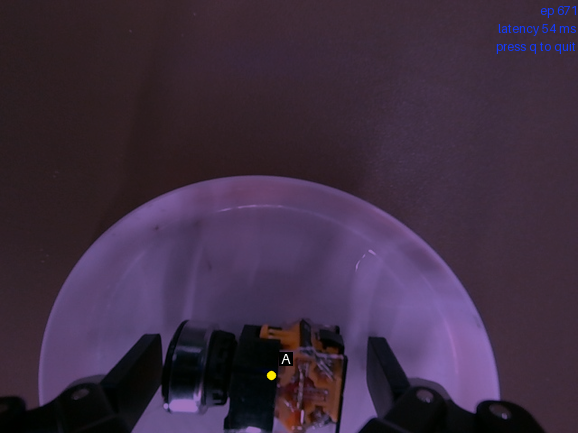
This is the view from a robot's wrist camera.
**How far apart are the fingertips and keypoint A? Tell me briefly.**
Roughly 38 mm.

